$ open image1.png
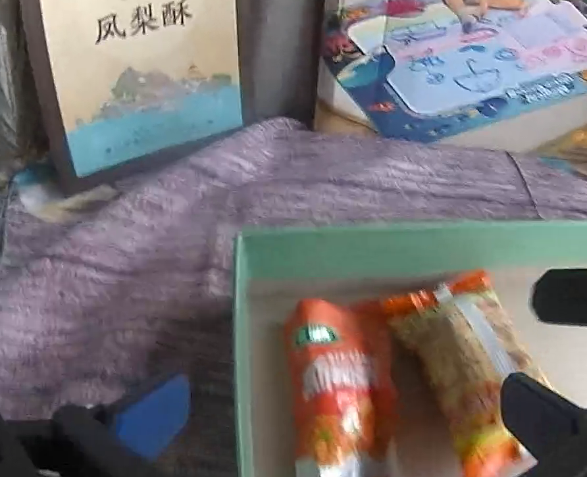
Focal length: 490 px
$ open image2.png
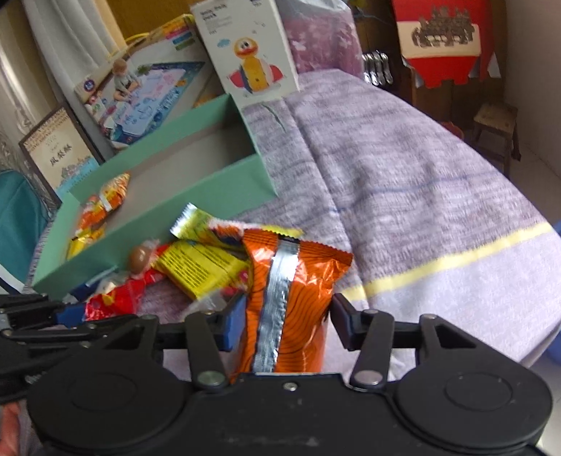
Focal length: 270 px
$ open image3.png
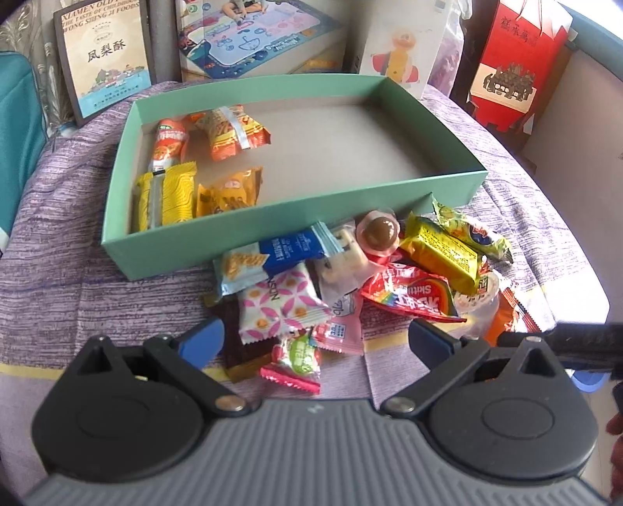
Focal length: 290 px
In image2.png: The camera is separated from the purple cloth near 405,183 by 24 centimetres.
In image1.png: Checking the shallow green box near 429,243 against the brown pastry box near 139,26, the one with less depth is the shallow green box.
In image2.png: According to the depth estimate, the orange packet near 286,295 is 13 centimetres from the camera.
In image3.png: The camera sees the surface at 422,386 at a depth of 7 centimetres.
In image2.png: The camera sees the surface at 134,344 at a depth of 8 centimetres.
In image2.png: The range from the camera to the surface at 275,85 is 46 centimetres.
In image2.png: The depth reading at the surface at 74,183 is 53 centimetres.
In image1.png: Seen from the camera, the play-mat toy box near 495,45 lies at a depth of 33 centimetres.
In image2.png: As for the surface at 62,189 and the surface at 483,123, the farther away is the surface at 483,123.
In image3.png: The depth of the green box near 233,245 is 23 centimetres.
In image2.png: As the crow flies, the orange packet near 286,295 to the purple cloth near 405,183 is 18 centimetres.
